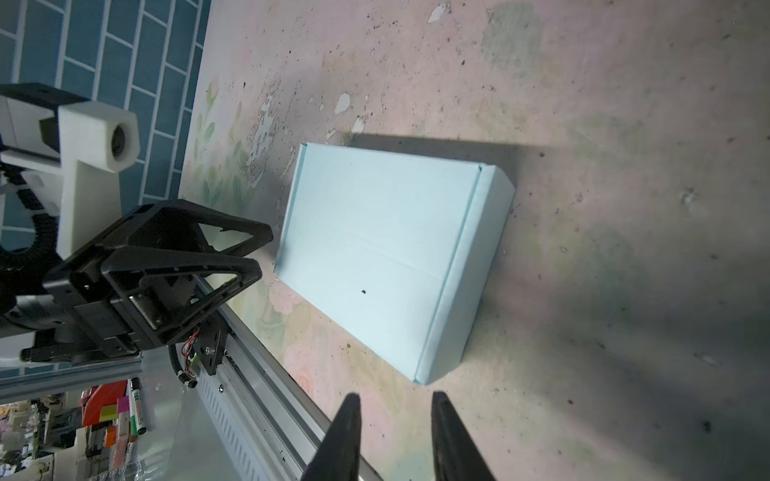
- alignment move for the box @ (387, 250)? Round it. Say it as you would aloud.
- Zero centimetres to the left, two centimetres up
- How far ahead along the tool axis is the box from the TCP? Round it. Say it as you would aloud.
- Seven centimetres
